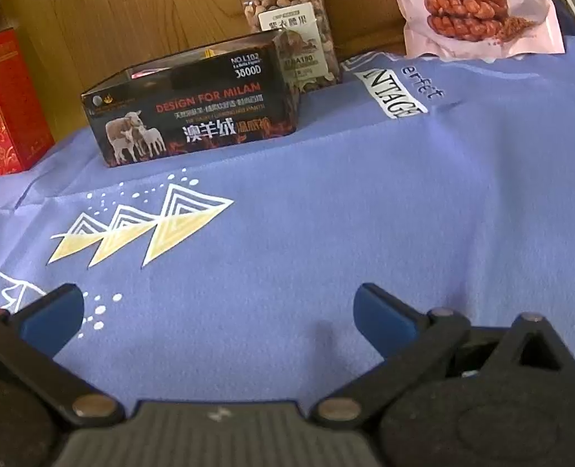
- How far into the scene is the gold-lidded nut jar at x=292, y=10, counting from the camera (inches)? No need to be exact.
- 16in
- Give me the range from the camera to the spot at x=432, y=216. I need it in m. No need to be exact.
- 0.22m
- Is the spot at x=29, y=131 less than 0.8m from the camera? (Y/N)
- Y
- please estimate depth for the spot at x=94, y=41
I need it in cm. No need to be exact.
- 49cm
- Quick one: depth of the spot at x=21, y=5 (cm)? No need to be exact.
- 43cm
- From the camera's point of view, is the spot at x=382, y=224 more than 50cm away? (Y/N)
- N
